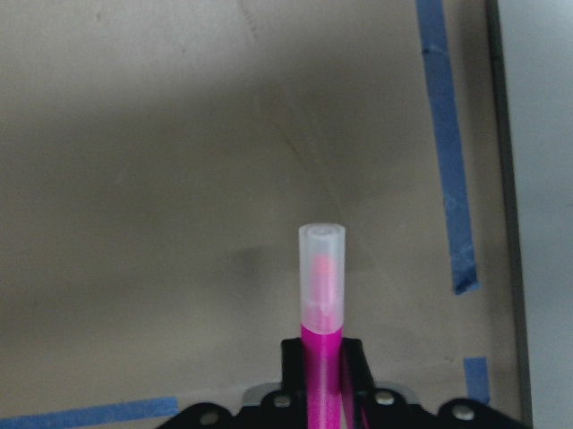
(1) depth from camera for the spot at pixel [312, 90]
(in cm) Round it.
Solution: 17 centimeters
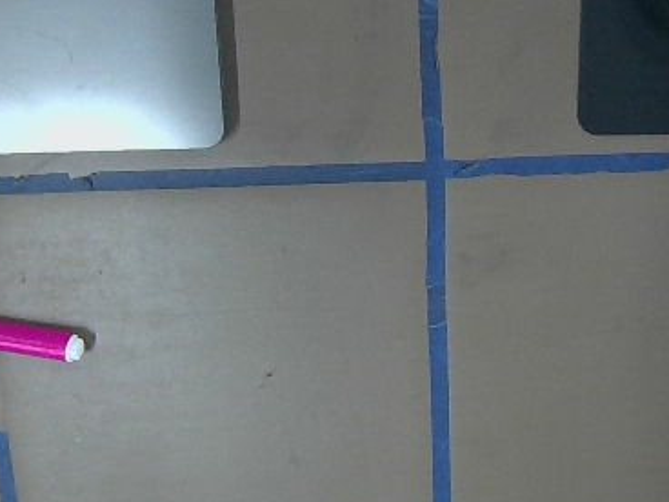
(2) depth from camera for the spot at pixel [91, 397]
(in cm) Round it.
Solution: 48 centimeters
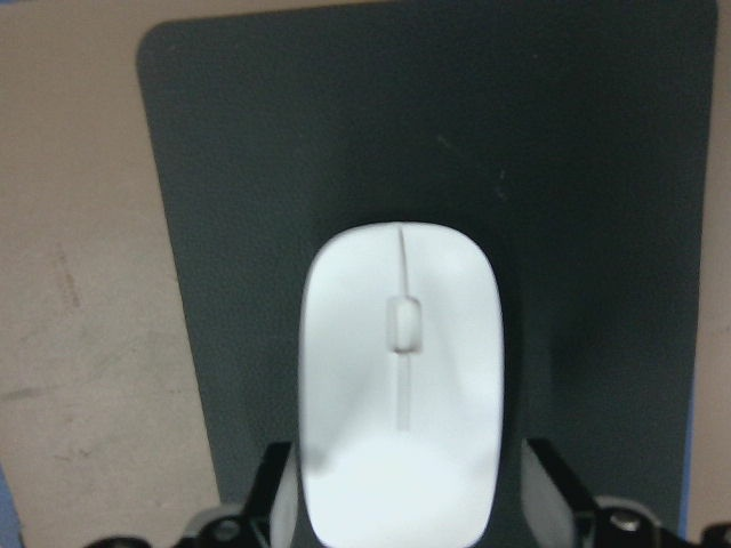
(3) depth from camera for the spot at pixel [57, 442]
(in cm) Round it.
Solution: 18 centimeters
